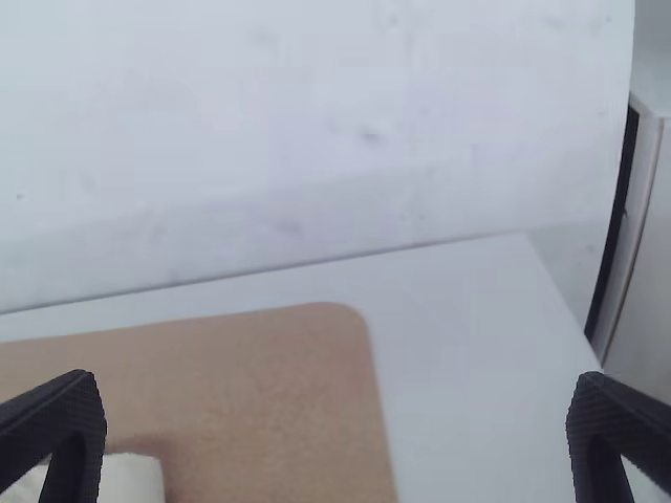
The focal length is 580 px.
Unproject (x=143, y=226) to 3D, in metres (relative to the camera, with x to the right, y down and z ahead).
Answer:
(-0.206, -0.039, 0.565)

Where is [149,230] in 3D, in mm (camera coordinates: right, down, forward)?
(-200, -35, 568)

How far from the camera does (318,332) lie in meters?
0.481

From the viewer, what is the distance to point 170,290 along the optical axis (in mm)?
541

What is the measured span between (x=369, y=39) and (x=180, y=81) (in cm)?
17.1

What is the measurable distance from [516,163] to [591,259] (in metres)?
0.206

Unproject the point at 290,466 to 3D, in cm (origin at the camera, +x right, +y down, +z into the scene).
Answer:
(-3.6, 14.2, 38.2)

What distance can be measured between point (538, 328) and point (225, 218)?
0.321 metres

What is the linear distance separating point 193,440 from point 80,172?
288 millimetres

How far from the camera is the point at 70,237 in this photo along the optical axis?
21.88 inches

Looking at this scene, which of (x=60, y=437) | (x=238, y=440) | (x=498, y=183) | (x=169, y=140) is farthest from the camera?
(x=498, y=183)

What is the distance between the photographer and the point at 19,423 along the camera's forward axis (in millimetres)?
68

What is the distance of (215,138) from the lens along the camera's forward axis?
0.516m

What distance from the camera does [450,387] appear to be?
1.385ft

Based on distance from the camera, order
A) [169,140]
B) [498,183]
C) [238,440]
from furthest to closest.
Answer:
[498,183] → [169,140] → [238,440]

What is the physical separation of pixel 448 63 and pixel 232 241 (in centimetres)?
28.3

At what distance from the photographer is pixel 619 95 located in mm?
540

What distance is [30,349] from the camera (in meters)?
0.492

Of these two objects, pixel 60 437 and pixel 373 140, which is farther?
pixel 373 140

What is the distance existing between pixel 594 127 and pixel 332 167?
292mm

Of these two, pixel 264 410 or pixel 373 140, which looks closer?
pixel 264 410

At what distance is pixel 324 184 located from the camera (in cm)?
56.7

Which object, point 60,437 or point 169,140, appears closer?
point 60,437
